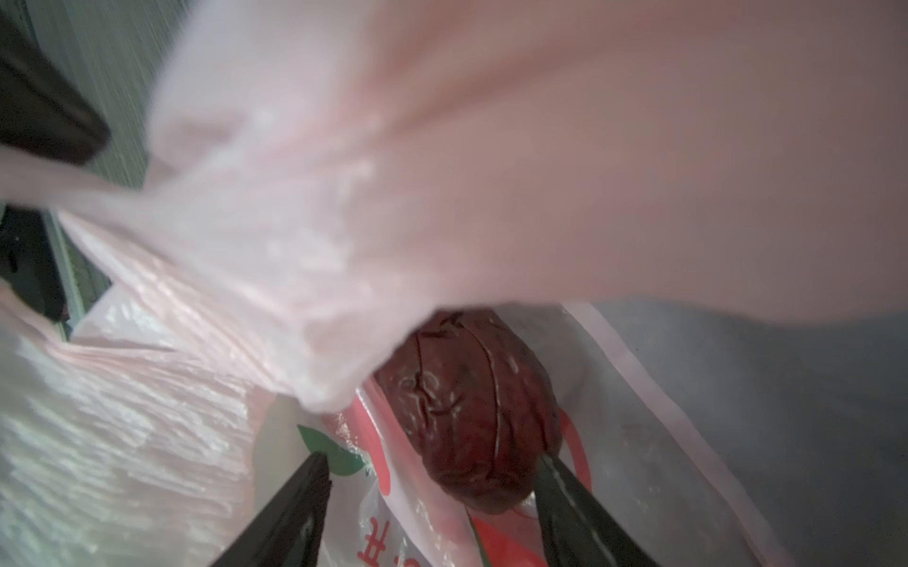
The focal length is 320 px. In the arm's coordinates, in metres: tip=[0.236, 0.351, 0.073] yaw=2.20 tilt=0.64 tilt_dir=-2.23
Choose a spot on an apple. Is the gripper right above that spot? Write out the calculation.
Apple: pixel (472, 412)
Where the gripper would land: (445, 460)
Gap right in the picture ≈ 0.008 m
Gap up in the picture ≈ 0.014 m
Picture right, in the arm's axes = (cos(yaw), sin(yaw)) = (cos(2.20), sin(2.20)) = (-0.589, 0.808)
Picture up, in the arm's axes = (-sin(yaw), cos(yaw)) = (-0.808, -0.589)
Move = gap right * picture right + gap up * picture up = 0.008 * (-0.589, 0.808) + 0.014 * (-0.808, -0.589) = (-0.016, -0.002) m
New position = tip + move = (0.236, 0.351) + (-0.016, -0.002) = (0.220, 0.349) m
Length of the move = sqrt((-0.016)^2 + (-0.002)^2) = 0.016 m
Lined up (within 0.02 m)? 0.016 < 0.02, so yes
